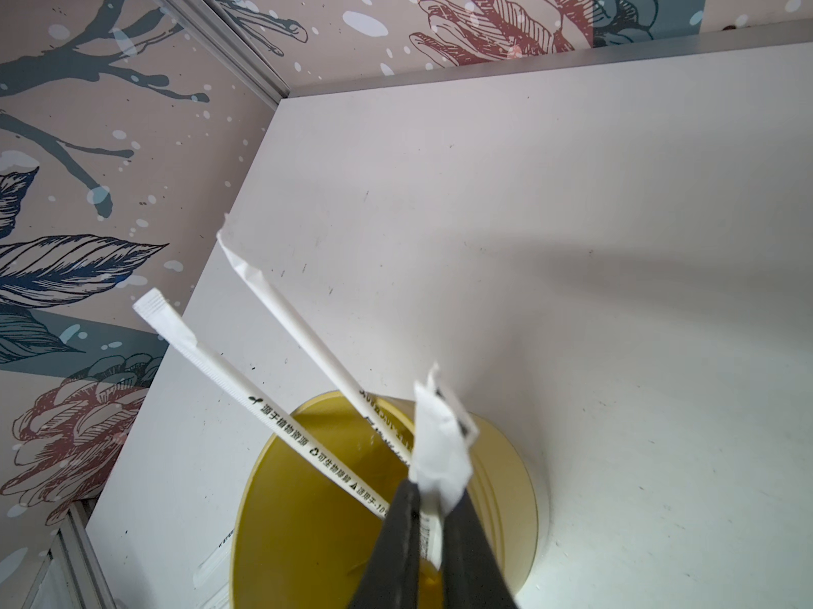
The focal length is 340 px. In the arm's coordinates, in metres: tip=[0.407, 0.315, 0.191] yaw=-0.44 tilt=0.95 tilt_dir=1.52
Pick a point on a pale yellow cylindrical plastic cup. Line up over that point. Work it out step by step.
Pale yellow cylindrical plastic cup: pixel (308, 531)
Where the gripper would land: (428, 495)
Gap right in the image ≈ -0.104 m
Gap up in the image ≈ -0.027 m
Image right, in the arm's axes = (cos(yaw), sin(yaw)) = (cos(-0.44), sin(-0.44)) = (0.905, -0.426)
Image up, in the arm's axes = (-sin(yaw), cos(yaw)) = (0.426, 0.905)
Move = gap right × image right + gap up × image up = -0.104 × (0.905, -0.426) + (-0.027) × (0.426, 0.905) = (-0.106, 0.020) m
Target = tip + move = (0.407, 0.315) + (-0.106, 0.020) = (0.301, 0.335) m
Distance to move = √((-0.106)² + 0.020²) = 0.108 m
Lined up to begin with (within 0.02 m)? 0.108 ≥ 0.02, so no
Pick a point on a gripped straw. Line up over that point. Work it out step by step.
Gripped straw: pixel (355, 487)
Where the gripper would land: (428, 495)
Gap right in the image ≈ -0.074 m
Gap up in the image ≈ -0.006 m (measured in the arm's xy plane; from this camera angle, the point appears above the landing spot)
Image right, in the arm's axes = (cos(yaw), sin(yaw)) = (cos(-0.44), sin(-0.44)) = (0.905, -0.426)
Image up, in the arm's axes = (-sin(yaw), cos(yaw)) = (0.426, 0.905)
Move = gap right × image right + gap up × image up = -0.074 × (0.905, -0.426) + (-0.006) × (0.426, 0.905) = (-0.070, 0.026) m
Target = tip + move = (0.407, 0.315) + (-0.070, 0.026) = (0.337, 0.341) m
Distance to move = √((-0.070)² + 0.026²) = 0.075 m
Lined up to begin with (within 0.02 m)? 0.075 ≥ 0.02, so no
